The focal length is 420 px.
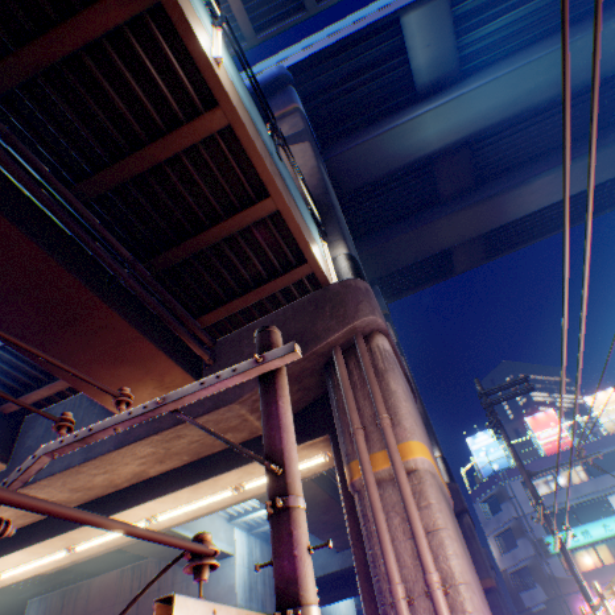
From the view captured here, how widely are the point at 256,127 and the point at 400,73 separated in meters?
17.7

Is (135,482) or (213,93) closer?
(213,93)

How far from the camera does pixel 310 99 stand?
77.1ft

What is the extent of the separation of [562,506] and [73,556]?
34.9m

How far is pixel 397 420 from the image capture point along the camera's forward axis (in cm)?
757

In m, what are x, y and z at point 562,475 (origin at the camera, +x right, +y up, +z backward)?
(21.94, -14.48, -33.20)

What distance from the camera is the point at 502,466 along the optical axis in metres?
36.5

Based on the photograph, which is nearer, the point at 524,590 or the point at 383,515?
the point at 383,515

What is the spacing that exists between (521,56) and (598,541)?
109 feet

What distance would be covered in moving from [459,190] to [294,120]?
44.3 ft

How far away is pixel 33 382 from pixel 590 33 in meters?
27.8

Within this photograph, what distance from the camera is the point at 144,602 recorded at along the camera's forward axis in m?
17.5

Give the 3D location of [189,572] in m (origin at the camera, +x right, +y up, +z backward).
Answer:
(-0.50, -1.13, -1.73)

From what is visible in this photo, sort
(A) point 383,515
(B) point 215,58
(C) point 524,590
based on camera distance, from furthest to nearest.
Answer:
(C) point 524,590 > (B) point 215,58 > (A) point 383,515

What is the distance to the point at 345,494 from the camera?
7.98m

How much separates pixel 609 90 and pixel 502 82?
8124mm

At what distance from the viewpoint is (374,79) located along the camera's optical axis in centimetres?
2317

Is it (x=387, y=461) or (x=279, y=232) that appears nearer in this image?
(x=387, y=461)

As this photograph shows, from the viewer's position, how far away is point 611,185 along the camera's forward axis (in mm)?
29190

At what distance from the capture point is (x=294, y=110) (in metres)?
19.4

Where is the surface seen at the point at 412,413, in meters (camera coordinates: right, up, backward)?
(2.06, -2.09, -7.88)

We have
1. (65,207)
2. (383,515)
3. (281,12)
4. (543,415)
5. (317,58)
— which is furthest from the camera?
(543,415)

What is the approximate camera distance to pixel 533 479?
33986 millimetres
